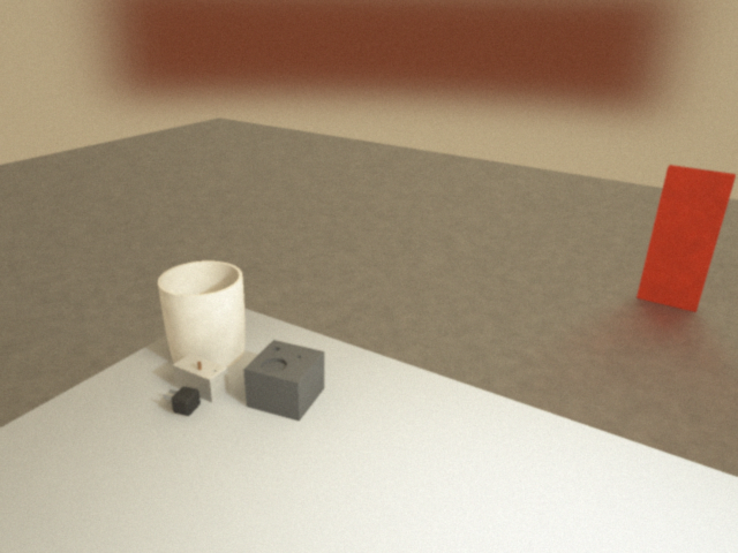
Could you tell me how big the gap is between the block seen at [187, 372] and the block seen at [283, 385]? 4.2 cm.
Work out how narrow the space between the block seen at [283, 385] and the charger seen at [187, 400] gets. 6.1 cm.
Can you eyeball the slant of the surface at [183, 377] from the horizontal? 90°.
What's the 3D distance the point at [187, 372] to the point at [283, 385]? 14.5 cm.
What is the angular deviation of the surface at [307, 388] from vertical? 0°.
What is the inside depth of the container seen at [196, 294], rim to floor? 12.2 cm.
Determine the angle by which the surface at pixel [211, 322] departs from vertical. 1°.
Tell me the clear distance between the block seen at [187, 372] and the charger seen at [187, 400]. 1.0 cm.
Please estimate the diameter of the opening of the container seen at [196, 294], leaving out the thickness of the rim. 10.9 cm.
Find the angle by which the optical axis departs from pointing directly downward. 65°.
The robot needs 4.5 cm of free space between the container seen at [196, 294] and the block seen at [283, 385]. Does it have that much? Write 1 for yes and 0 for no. 1
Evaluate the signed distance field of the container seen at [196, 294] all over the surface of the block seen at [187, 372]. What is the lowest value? 0.6 cm.
